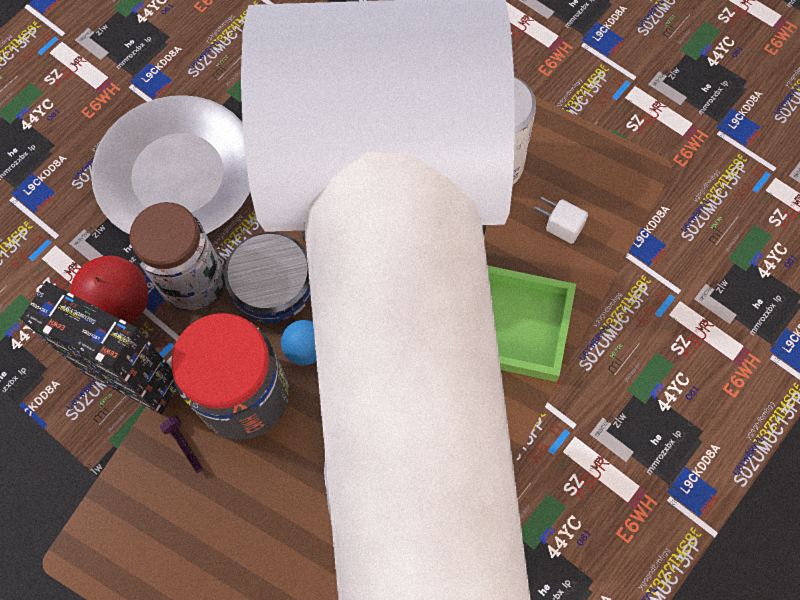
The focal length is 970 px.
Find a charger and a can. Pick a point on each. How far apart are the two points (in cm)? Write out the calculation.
Charger: at (564, 219), depth ≈ 95.3 cm
Can: at (268, 277), depth ≈ 93.3 cm
Offset in the image plane ≈ 29.3 cm
Depth offset = 95.3 - 93.3 = 2.0 cm
Total distance = √(offset in the image plane² + depth offset²) = √(29.3² + 2.0²) = 29.4 cm
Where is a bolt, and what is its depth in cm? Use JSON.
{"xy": [173, 429], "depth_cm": 90.5}
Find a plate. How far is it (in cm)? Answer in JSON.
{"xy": [172, 161], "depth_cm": 101.5}
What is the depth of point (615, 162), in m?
1.01
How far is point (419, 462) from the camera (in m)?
0.39
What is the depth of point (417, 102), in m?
0.41
